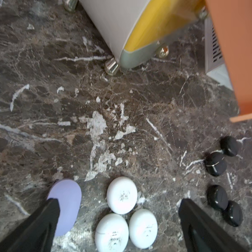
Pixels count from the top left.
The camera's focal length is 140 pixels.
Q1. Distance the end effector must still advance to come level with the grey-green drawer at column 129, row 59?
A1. About 146 mm

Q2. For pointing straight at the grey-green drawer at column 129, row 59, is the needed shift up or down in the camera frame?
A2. Up

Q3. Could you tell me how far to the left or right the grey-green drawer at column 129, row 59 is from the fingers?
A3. 14 mm right

